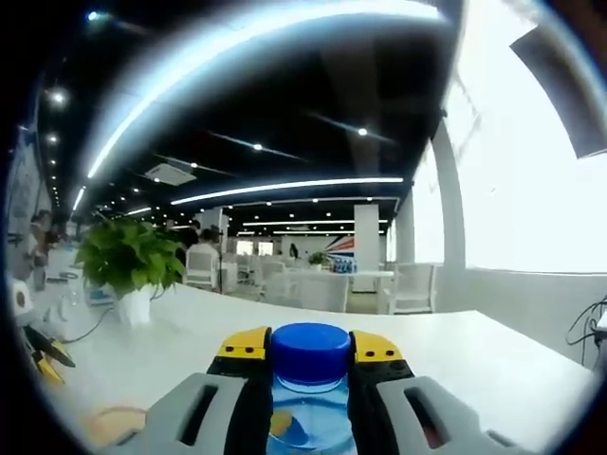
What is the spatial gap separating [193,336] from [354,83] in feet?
8.551

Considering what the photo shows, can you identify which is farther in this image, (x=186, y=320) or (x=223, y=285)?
(x=223, y=285)

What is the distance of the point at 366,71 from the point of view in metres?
1.625

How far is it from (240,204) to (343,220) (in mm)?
2688

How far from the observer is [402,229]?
4.720 meters

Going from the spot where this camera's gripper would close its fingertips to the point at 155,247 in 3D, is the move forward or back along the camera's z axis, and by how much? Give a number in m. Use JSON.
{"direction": "forward", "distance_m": 0.288}

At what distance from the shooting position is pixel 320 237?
197.86 inches

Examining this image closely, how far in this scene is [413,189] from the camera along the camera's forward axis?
12.478ft

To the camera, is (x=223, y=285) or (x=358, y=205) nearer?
(x=223, y=285)

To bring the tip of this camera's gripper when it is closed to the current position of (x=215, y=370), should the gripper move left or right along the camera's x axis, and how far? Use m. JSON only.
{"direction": "left", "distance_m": 0.049}

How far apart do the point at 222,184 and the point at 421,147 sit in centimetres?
404.4

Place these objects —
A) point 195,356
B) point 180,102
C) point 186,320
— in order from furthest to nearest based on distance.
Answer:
1. point 180,102
2. point 186,320
3. point 195,356

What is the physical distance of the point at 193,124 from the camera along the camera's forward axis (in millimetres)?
2291

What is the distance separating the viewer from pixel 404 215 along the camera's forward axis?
15.108ft

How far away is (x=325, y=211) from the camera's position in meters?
5.173

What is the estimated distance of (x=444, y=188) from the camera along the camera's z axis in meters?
2.150

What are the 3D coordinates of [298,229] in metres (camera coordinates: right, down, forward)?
(-0.327, -0.097, 5.125)

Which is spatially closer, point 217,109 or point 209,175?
point 217,109

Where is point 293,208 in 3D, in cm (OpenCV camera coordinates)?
(-45.3, -66.2, 515.1)

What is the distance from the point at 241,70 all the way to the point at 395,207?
497.2cm

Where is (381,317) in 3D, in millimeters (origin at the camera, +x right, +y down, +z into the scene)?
(302, 357, 769)

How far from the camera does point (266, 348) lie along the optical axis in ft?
0.261

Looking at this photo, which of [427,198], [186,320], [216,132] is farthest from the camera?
[427,198]

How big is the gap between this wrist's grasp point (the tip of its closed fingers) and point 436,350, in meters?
0.487

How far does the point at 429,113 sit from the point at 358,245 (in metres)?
3.500

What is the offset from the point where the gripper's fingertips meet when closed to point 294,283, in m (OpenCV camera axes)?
(-0.099, 0.210, 0.909)

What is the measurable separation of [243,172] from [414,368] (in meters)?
4.010
